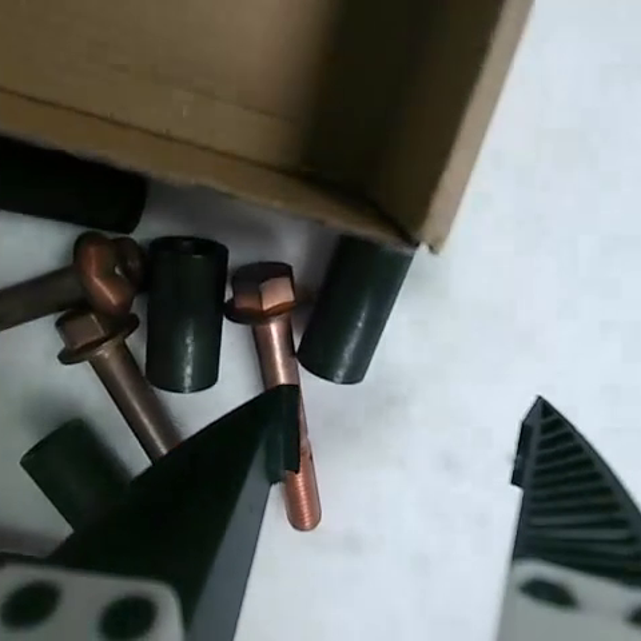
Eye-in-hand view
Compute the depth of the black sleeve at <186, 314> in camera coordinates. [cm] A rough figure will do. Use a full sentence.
Along the camera's viewing axis, the black sleeve at <186, 314> is 14 centimetres out.
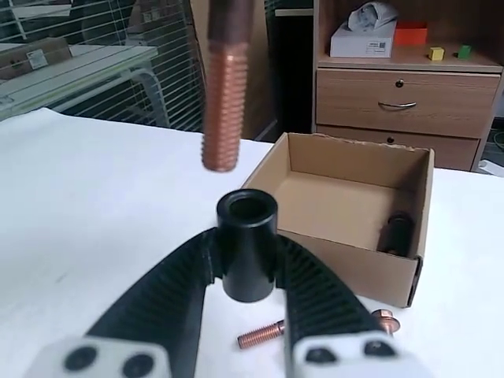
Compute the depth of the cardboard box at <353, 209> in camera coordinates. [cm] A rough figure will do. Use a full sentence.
Along the camera's viewing axis, the cardboard box at <353, 209> is 36 centimetres out.
